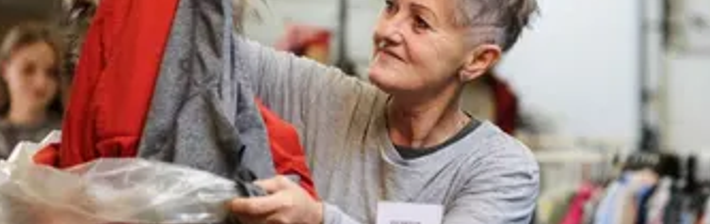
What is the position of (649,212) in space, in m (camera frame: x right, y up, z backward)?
(0.89, -0.30, -5.01)

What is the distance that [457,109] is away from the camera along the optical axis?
197 cm

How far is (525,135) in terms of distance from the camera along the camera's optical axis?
6444 mm

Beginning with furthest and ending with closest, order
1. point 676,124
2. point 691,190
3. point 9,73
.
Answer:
1. point 676,124
2. point 691,190
3. point 9,73

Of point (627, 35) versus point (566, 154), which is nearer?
point (566, 154)

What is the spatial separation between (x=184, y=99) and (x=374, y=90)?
0.40 metres

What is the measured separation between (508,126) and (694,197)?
0.70 metres

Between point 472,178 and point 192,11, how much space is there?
0.41 metres

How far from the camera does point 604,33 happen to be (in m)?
9.36

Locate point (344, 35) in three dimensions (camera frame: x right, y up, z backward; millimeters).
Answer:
(-42, 302, -6503)

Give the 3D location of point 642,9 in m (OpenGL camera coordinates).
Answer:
(1.65, 0.59, -9.43)

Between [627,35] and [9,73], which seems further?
[627,35]

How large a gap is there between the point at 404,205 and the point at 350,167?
97 mm

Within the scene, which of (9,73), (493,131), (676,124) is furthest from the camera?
(676,124)

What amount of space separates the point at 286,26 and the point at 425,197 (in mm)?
3843

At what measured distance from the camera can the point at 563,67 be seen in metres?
9.04

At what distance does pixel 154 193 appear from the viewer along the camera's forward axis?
1.61m

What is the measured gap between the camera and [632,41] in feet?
31.0

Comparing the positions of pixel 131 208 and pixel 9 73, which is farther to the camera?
pixel 9 73

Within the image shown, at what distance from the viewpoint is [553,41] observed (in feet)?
29.7

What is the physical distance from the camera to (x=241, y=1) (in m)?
1.83

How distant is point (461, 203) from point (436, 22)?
210 millimetres

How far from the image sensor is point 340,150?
1966 millimetres
